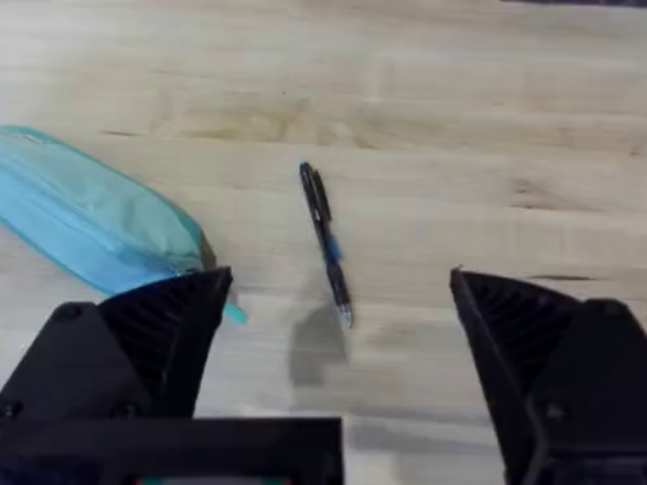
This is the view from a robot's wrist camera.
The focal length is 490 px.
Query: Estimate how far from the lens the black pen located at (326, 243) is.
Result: 41.7 cm
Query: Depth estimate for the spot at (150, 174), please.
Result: 44.3 cm
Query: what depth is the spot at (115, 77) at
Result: 46.8 cm
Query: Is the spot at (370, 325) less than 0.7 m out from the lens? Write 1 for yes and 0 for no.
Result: 1
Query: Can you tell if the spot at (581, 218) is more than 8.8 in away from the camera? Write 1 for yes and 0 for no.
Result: 1
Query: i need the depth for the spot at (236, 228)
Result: 42.8 cm
